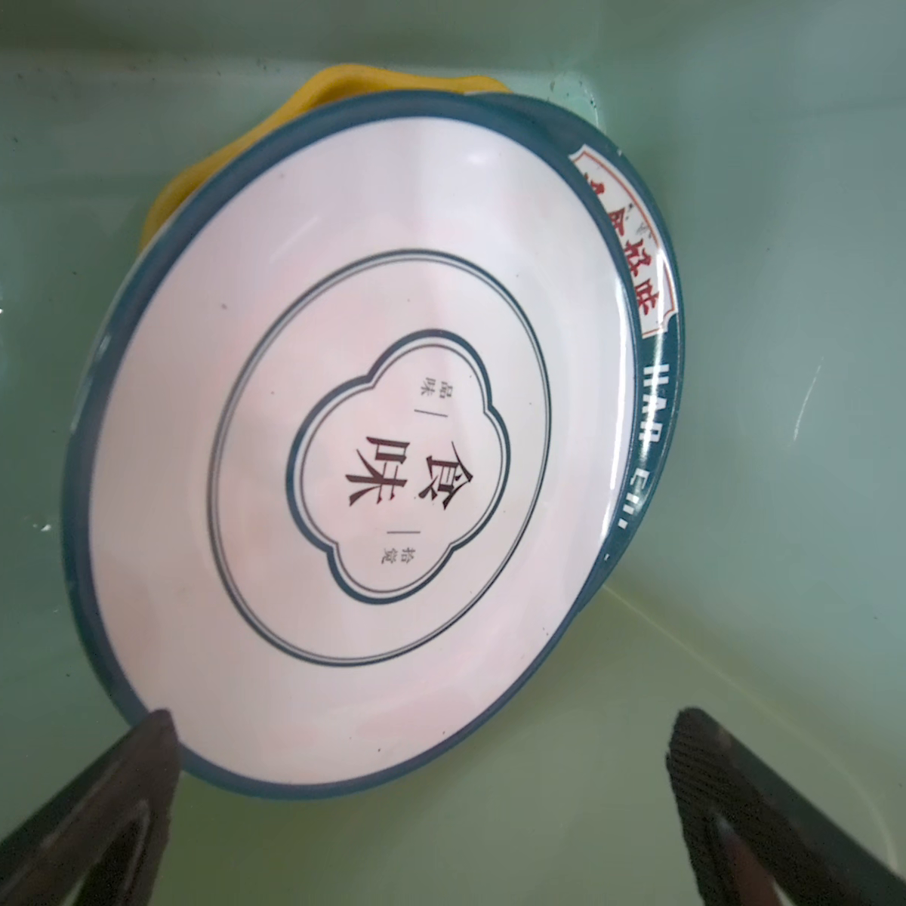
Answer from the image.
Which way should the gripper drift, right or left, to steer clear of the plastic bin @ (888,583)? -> left
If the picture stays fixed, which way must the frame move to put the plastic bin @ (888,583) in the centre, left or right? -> right
